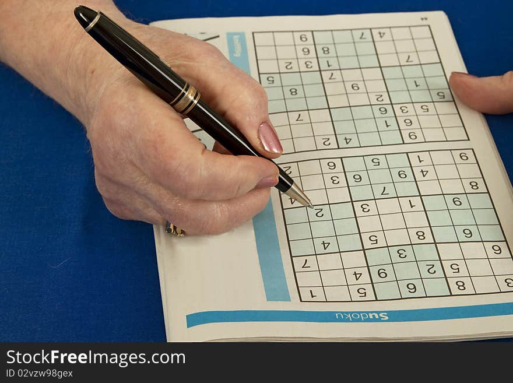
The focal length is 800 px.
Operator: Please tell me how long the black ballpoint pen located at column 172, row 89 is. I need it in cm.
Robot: 13.3 cm
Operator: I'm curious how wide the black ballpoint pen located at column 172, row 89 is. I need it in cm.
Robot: 1.2 cm
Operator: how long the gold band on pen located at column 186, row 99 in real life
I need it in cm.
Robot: 1.3 cm
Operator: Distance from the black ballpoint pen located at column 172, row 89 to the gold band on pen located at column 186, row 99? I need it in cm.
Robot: 0.8 cm
